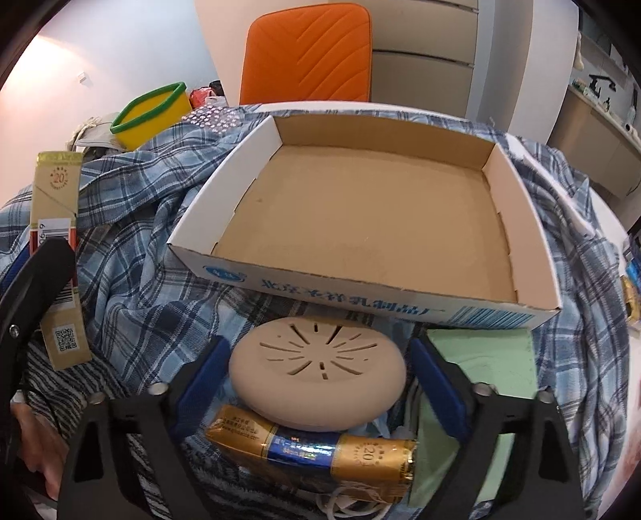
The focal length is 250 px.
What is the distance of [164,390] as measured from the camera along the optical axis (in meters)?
0.064

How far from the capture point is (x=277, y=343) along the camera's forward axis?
0.102 m

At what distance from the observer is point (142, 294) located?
0.164m

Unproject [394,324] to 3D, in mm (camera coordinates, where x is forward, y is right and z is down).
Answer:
(147, 47, 34)

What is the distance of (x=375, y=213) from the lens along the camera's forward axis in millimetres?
188

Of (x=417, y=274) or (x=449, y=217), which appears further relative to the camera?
(x=449, y=217)

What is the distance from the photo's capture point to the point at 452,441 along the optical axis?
0.080 metres

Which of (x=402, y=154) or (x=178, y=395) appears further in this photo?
(x=402, y=154)

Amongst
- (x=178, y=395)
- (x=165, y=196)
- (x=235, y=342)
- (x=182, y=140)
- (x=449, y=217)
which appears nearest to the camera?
(x=178, y=395)

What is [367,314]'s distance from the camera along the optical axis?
151mm

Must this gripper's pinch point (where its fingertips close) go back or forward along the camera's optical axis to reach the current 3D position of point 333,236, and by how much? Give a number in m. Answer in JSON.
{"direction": "forward", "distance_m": 0.051}

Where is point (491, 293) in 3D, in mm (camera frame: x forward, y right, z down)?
(142, 120, 17)

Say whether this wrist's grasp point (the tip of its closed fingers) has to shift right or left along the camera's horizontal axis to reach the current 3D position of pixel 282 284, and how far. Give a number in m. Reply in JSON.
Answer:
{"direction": "left", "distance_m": 0.022}

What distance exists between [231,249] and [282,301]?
61 millimetres

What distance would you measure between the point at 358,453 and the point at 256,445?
1.51 inches

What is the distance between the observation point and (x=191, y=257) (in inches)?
5.38

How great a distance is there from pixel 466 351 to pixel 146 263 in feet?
0.787

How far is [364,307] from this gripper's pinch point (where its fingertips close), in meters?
0.029

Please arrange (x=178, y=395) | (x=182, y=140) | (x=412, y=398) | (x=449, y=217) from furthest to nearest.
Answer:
1. (x=182, y=140)
2. (x=449, y=217)
3. (x=412, y=398)
4. (x=178, y=395)

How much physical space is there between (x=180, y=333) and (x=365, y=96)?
494 mm

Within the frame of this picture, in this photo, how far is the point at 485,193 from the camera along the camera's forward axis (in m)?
0.191

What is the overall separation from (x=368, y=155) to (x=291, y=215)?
10.7cm

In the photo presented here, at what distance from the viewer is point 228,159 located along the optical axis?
7.13 inches

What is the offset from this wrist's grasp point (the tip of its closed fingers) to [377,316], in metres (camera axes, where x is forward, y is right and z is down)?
(0.021, 0.035, -0.007)

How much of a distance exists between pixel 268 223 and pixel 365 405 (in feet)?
0.511

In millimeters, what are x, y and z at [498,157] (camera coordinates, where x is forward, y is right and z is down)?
(172, 170, -108)

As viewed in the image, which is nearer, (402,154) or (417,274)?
(417,274)
